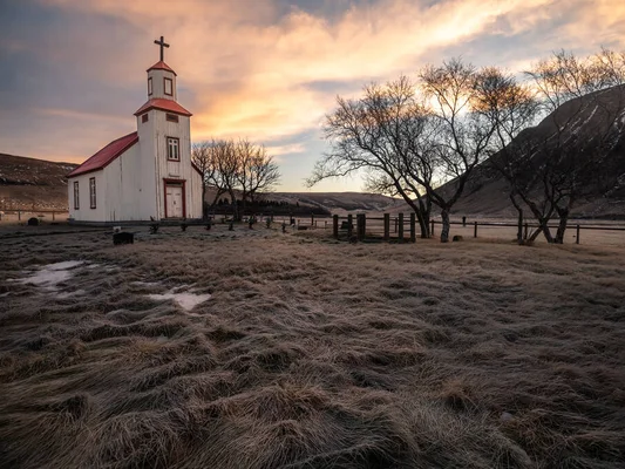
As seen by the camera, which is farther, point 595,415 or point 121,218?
point 121,218

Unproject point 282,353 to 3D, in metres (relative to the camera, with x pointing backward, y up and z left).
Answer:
(-3.86, -1.38, 0.35)

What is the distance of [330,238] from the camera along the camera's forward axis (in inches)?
764

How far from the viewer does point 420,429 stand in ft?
8.23

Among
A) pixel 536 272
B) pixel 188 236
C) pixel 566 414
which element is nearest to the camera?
pixel 566 414

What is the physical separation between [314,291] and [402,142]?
1702 cm

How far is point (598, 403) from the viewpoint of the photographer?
9.35 feet

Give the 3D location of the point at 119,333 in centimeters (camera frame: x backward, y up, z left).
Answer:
(-462, -137, 268)

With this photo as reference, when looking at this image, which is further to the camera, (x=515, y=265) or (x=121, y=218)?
(x=121, y=218)

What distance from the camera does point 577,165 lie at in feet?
60.9

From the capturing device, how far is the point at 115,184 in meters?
24.4

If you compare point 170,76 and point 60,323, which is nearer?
point 60,323

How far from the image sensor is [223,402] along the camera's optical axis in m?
2.81

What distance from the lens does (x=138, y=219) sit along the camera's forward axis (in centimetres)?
2510

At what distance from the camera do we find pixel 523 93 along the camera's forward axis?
18672mm

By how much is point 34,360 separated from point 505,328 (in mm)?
5887

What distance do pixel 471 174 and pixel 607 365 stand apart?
65.9 feet

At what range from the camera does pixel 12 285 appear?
23.4ft

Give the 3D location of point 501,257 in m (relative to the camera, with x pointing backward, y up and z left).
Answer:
(-11.86, -0.82, -6.75)

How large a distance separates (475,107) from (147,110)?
22594 mm

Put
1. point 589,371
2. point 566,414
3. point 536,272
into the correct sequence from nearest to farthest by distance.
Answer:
point 566,414 → point 589,371 → point 536,272

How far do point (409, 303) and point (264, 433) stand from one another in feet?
13.6

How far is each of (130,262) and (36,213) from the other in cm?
5024
